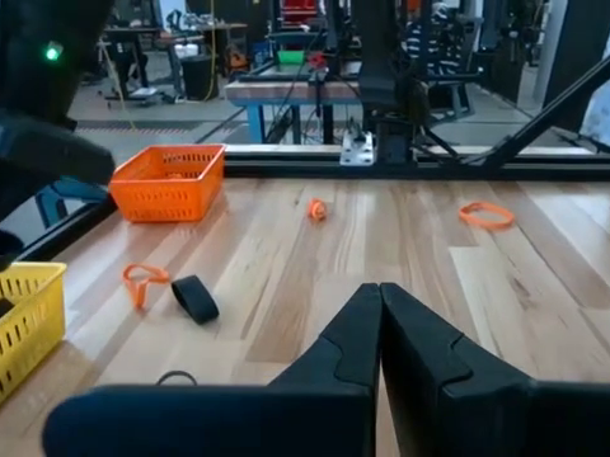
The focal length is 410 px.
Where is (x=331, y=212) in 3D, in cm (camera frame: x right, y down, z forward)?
(3.4, -2.0, 51.4)

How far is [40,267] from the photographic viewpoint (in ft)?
1.032

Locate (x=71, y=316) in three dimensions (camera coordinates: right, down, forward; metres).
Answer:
(-0.191, 0.073, 0.356)

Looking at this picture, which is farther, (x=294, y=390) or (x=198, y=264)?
(x=198, y=264)

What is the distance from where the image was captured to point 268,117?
5.605 feet

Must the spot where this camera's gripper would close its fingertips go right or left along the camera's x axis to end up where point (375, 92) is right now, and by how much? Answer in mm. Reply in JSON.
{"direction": "right", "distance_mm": 75}

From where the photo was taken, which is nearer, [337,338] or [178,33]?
[337,338]

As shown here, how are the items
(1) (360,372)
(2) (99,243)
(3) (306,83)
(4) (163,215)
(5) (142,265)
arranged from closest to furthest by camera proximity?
(1) (360,372)
(5) (142,265)
(2) (99,243)
(4) (163,215)
(3) (306,83)

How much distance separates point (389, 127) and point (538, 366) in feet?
1.314

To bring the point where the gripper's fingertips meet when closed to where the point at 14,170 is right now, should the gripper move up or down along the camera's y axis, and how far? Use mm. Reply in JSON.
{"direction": "up", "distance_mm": 54}

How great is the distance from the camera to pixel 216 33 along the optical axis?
4.861m

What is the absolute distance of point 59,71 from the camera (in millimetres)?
246

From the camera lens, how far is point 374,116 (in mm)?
587

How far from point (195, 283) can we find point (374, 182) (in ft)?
1.095

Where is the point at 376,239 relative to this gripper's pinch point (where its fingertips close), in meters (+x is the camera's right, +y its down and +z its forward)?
(0.059, -0.008, 0.338)

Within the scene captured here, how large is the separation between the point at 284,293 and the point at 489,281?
18.7cm

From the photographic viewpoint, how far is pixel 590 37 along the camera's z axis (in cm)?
299.5

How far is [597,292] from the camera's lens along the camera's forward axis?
0.334m

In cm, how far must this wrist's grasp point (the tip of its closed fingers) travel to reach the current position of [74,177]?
18.9

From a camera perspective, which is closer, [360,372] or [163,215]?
[360,372]

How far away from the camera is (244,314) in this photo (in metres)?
0.344

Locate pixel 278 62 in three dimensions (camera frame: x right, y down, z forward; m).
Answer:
(-0.121, -0.802, 2.015)

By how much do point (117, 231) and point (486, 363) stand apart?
1.634ft

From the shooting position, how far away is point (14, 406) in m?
0.274

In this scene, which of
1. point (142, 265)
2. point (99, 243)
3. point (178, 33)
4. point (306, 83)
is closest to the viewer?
point (142, 265)

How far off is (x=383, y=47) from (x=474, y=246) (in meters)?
0.276
